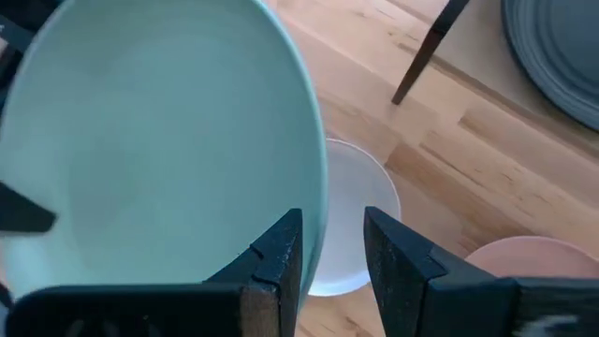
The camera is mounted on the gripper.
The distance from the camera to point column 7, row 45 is 44 cm.
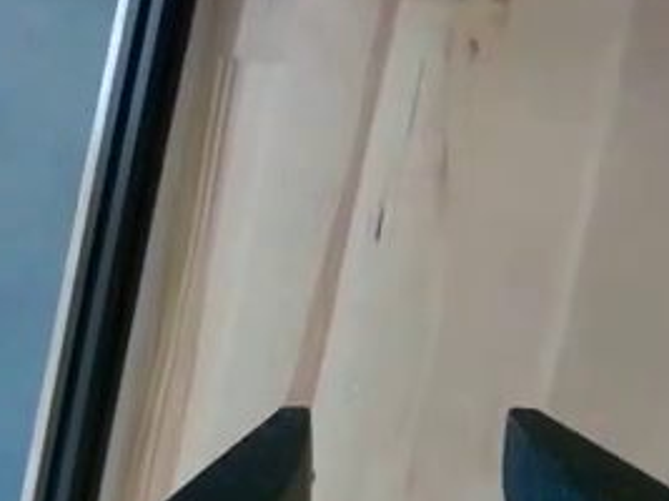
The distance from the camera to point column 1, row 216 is 163 cm.
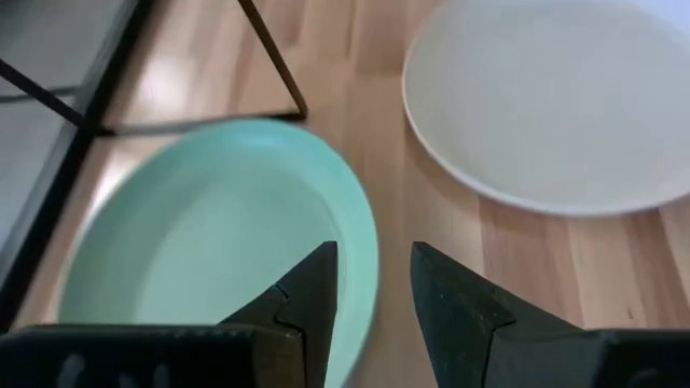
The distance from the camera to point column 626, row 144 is 20 cm.
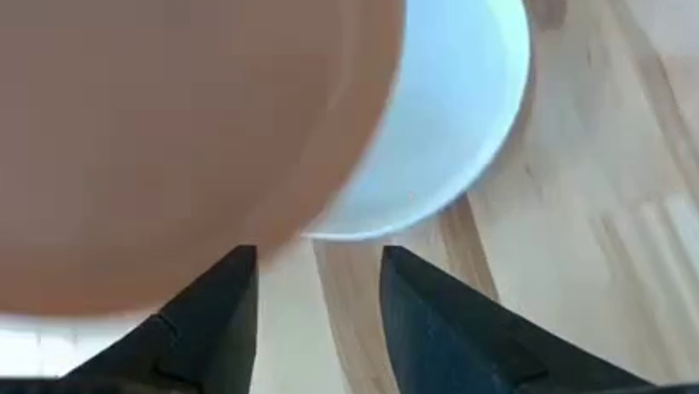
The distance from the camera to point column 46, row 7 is 15 cm.
